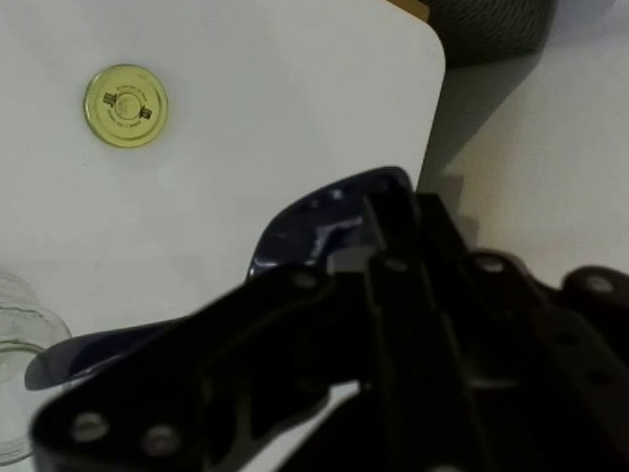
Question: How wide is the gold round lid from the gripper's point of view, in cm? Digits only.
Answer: 6.5

